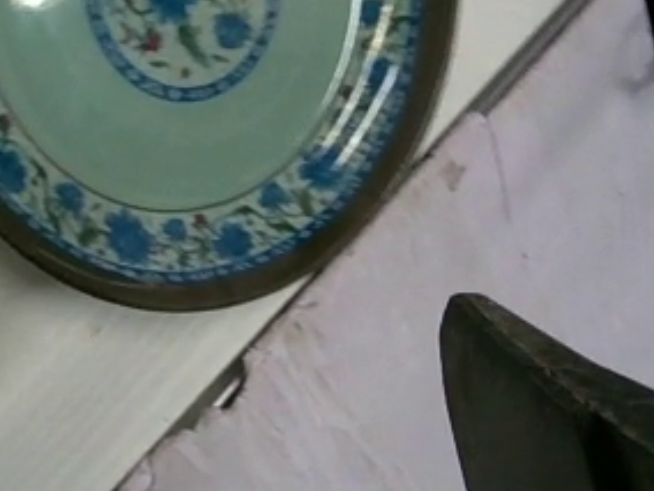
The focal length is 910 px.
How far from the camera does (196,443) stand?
0.236 m

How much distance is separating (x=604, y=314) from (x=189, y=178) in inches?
8.20

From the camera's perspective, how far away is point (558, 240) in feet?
1.084

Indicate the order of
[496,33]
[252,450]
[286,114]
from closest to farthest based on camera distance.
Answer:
1. [286,114]
2. [252,450]
3. [496,33]

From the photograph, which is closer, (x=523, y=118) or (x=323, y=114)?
(x=323, y=114)

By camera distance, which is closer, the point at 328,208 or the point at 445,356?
the point at 445,356

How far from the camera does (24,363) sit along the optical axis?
19.8 cm

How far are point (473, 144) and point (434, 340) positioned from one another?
6.3 cm

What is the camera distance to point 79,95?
190mm

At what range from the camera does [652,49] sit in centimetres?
34.7

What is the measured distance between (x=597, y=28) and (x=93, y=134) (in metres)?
0.198

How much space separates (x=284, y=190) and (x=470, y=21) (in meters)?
0.090

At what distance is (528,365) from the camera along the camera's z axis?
11.1 centimetres

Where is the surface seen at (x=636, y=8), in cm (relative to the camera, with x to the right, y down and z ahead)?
(11.0, -8.5, 33.3)

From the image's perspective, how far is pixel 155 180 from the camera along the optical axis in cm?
20.7

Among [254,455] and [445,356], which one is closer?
[445,356]

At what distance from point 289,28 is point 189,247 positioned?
0.199 ft

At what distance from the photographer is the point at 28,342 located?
0.197 metres

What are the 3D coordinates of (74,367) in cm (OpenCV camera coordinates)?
(-5.9, 2.8, 20.7)

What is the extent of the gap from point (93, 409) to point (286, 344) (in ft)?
0.196

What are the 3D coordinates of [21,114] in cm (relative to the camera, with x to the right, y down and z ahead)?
(-6.3, -2.7, 18.1)

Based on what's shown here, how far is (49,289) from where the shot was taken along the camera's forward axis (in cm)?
19.8

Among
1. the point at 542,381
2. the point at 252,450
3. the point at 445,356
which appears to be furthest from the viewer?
the point at 252,450
